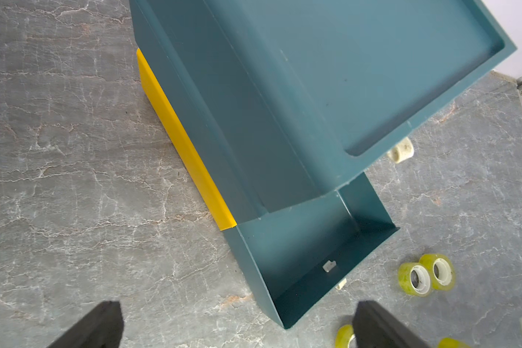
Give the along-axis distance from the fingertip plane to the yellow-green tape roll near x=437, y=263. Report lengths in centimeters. About 21.6 cm, forward only.
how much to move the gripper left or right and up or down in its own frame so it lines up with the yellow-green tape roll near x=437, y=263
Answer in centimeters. The gripper should go 31.1 cm right and 19.7 cm down.
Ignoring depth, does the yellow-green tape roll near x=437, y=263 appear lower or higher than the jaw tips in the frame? In the frame, the yellow-green tape roll near x=437, y=263 appears higher than the jaw tips.
